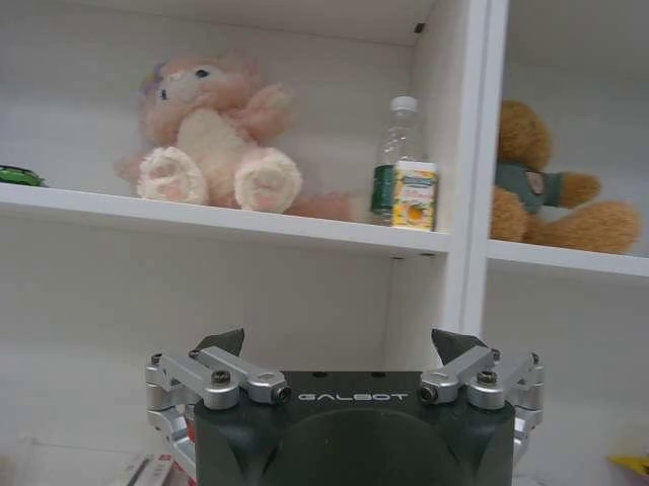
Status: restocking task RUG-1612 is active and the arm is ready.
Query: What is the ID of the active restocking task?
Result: The active restocking task is RUG-1612.
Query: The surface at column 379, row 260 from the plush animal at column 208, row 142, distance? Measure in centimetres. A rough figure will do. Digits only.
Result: 30
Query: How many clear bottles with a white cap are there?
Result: There is one clear bottle with a white cap.
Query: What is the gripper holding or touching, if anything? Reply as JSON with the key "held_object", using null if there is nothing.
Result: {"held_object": null}
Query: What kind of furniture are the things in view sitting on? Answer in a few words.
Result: White shelves
